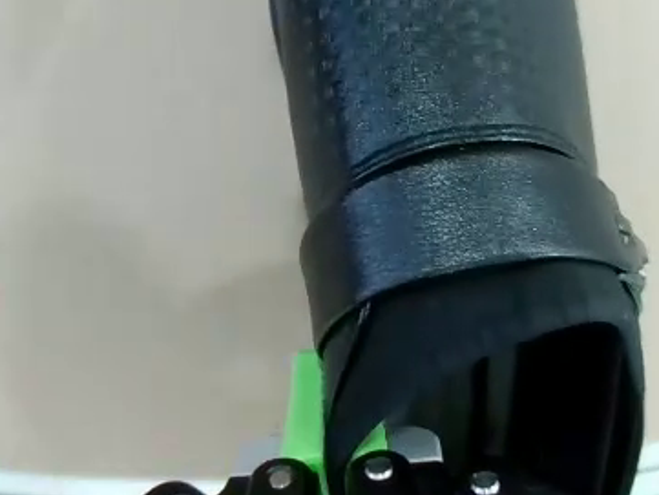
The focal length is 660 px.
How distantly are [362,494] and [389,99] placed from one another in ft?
0.228

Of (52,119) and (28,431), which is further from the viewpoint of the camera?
(28,431)

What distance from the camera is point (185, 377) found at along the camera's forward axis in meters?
0.270

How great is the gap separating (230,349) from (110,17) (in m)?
0.140

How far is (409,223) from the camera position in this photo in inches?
4.37

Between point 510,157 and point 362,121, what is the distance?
0.028 meters

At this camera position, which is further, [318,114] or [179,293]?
[179,293]

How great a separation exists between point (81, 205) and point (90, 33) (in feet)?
0.221

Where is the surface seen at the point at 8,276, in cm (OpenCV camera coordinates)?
(-13.4, 1.4, 25.5)

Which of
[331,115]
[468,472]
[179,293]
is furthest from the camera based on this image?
[179,293]

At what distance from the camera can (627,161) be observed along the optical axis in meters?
0.255

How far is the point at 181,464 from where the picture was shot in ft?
0.920

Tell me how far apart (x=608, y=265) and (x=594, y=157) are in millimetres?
33

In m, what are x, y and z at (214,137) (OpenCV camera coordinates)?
(-0.043, -0.041, 0.245)

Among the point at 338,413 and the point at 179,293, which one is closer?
the point at 338,413

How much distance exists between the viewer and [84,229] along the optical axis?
252mm

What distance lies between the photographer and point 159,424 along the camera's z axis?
0.902 feet

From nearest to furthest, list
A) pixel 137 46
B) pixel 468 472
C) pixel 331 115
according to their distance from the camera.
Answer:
pixel 468 472, pixel 331 115, pixel 137 46

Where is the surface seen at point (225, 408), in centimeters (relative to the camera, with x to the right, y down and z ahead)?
(-4.4, 6.8, 27.4)

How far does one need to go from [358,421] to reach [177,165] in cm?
16.1

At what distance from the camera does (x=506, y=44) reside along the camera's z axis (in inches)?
4.81

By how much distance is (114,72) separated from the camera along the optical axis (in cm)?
23.7

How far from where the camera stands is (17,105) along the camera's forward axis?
23.8cm
